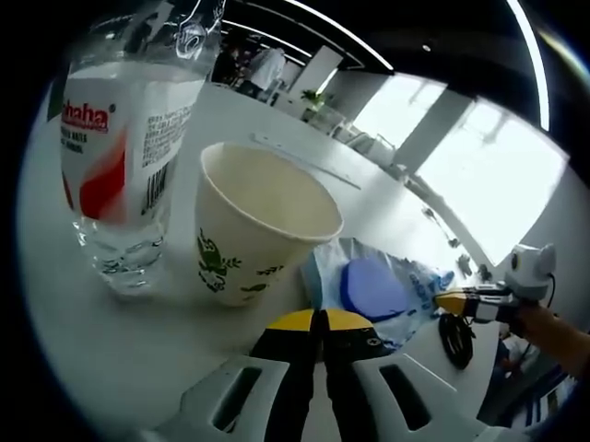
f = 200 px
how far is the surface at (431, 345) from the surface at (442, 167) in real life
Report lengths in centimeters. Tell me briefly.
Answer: The surface at (442, 167) and the surface at (431, 345) sit about 276.4 cm from each other.
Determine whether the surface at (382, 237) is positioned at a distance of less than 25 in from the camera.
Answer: Yes.
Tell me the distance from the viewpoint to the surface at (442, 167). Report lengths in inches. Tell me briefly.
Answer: From the lens, the surface at (442, 167) is about 86.0 in away.
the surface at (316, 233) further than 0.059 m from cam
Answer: Yes.
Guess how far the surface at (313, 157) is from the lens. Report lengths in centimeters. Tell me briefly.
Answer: The camera sees the surface at (313, 157) at a depth of 46.7 cm.
